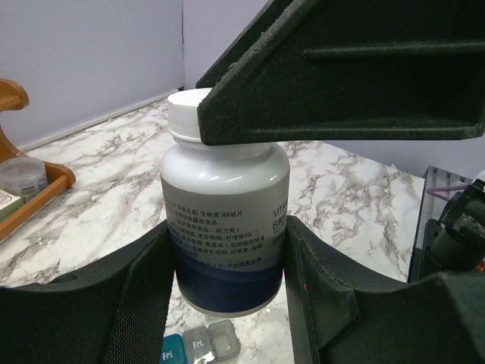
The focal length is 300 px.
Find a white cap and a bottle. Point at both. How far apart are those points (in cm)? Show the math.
White cap: pixel (184, 102), depth ≈ 9.6 cm
Bottle: pixel (226, 191), depth ≈ 9.8 cm
Difference in the image plane ≈ 3.2 cm
Depth difference = 9.8 - 9.6 = 0.2 cm
Total distance = √(difference in the image plane² + depth difference²) = √(3.2² + 0.2²) = 3.2 cm
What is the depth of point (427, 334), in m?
0.039
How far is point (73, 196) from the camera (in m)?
0.495
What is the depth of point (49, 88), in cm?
61.3
